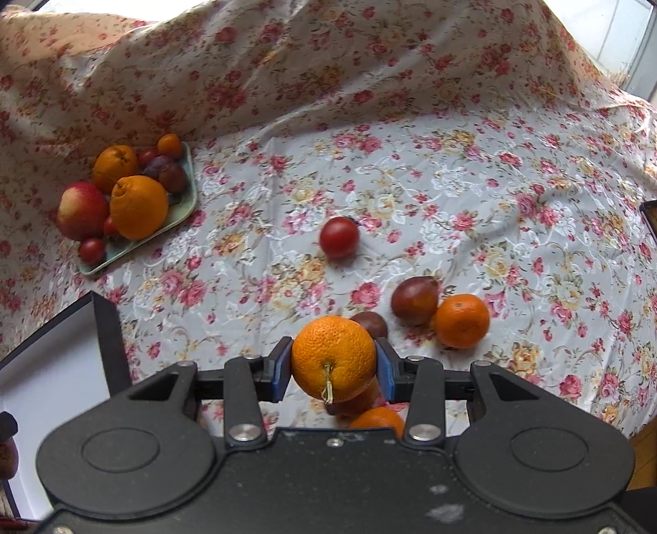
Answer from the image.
What is the distance between the camera and the spot at (507, 177)?
a: 28.6 centimeters
b: 47.5 centimeters
a
what's the real distance the spot at (312, 69) to the spot at (475, 195)
a: 43.6 centimeters
b: 22.7 centimeters
b
Does the spot at (475, 195) appear deeper in the image than the spot at (344, 394)?
a: Yes
b: No
a
In three-dimensional space, how far apart are the spot at (507, 177) and the spot at (582, 267)?
a: 12.5 centimeters
b: 8.6 centimeters
a
Now find how far the spot at (538, 377) is from the spot at (197, 141).
a: 275.0 centimeters
b: 82.4 centimeters
c: 45.1 centimeters
d: 150.5 centimeters
c
is the camera less than 50 centimeters away from the spot at (312, 69)
a: No
b: Yes
b
depth of the spot at (538, 377)
a: 19.9 centimeters
b: 10.9 centimeters
a
Could you estimate how far the spot at (197, 141) is from the camera?
a: 16.4 centimeters
b: 71.3 centimeters
c: 34.2 centimeters
d: 7.9 centimeters
c
